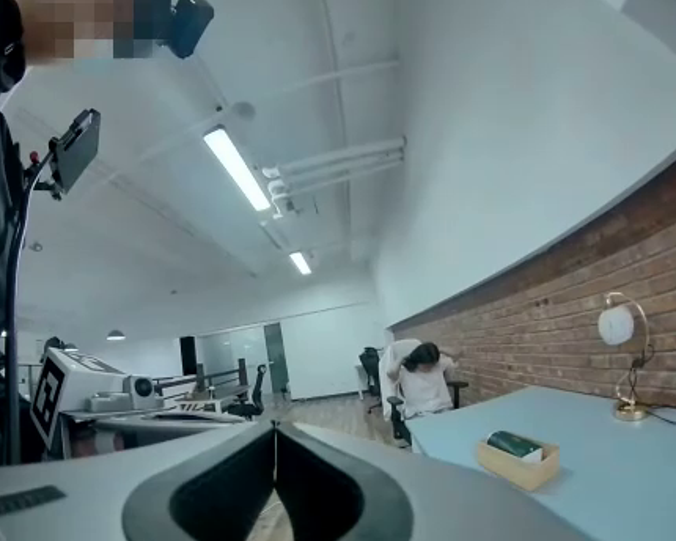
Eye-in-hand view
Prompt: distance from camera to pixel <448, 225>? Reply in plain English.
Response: The estimated depth of pixel <448, 225> from the camera is 1.859 meters.

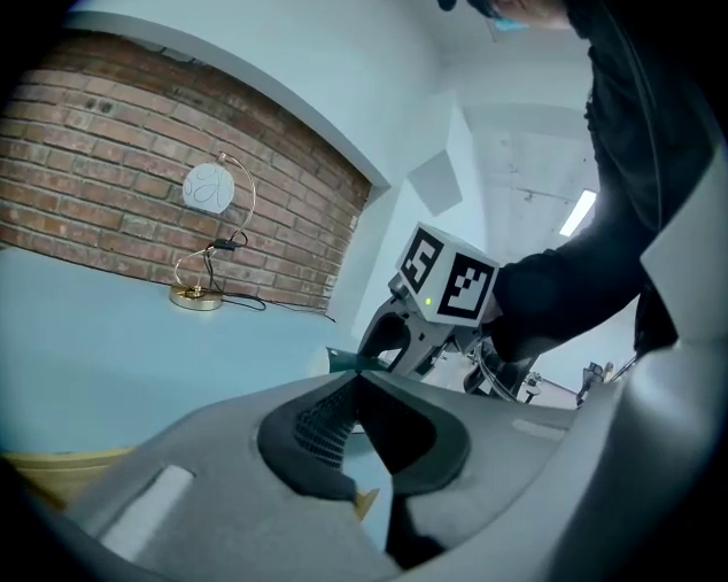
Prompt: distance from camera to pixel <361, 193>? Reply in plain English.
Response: The estimated depth of pixel <361, 193> from the camera is 0.822 meters.

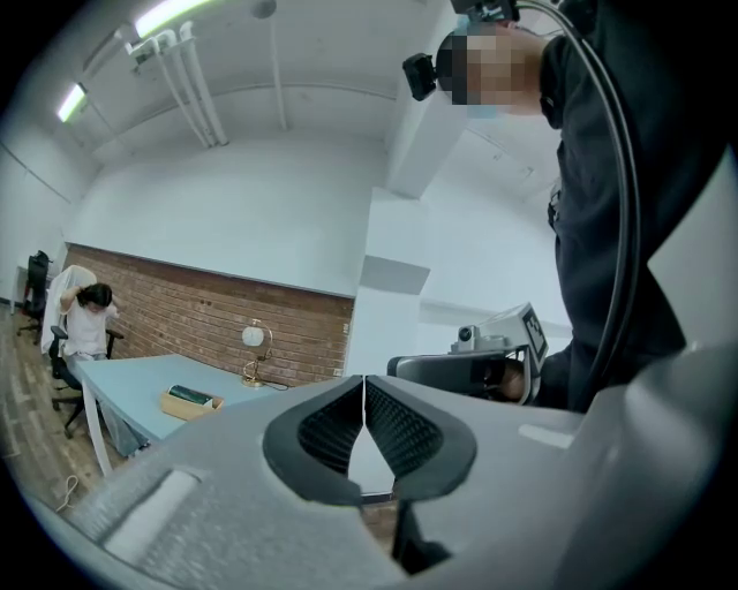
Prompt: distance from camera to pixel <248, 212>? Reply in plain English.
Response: The estimated depth of pixel <248, 212> from the camera is 1.139 meters.

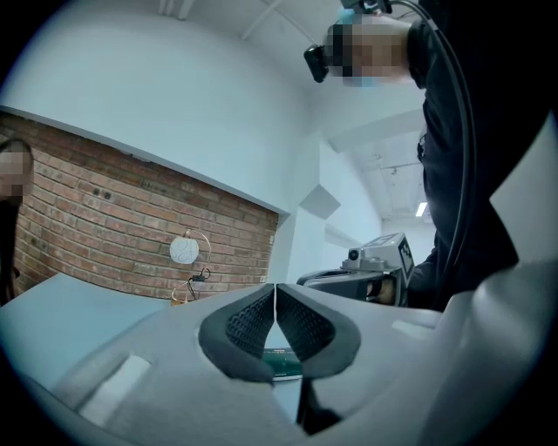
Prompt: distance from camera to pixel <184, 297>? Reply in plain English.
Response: The estimated depth of pixel <184, 297> from the camera is 0.605 meters.

